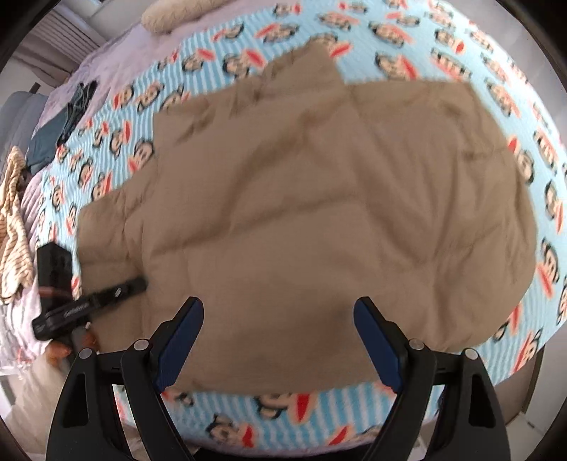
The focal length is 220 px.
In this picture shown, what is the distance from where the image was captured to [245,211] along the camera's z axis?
187 mm

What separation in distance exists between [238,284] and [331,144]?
0.479ft

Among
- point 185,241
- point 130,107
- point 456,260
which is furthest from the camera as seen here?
point 130,107

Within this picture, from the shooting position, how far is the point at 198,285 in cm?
19.0

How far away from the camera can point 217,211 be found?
0.622 feet

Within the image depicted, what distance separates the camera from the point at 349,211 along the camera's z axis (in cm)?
16.9

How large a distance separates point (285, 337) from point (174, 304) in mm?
114

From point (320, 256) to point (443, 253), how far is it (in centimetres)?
11.1

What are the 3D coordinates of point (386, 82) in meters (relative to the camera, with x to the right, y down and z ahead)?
(0.120, -0.177, 0.170)

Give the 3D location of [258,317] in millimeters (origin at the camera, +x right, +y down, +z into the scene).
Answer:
(-16, 62, 171)

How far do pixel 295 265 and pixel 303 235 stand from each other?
0.081 feet

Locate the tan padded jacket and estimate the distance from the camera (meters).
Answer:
(319,220), 0.172 meters

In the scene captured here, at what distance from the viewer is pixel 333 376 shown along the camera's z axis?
5.89 inches

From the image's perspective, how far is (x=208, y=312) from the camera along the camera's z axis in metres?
0.182

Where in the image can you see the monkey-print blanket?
[496,106]

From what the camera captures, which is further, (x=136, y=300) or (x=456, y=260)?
(x=136, y=300)

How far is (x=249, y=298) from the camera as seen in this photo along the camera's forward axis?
175 mm

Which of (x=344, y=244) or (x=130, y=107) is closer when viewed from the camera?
(x=344, y=244)

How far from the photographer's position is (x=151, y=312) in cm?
20.3
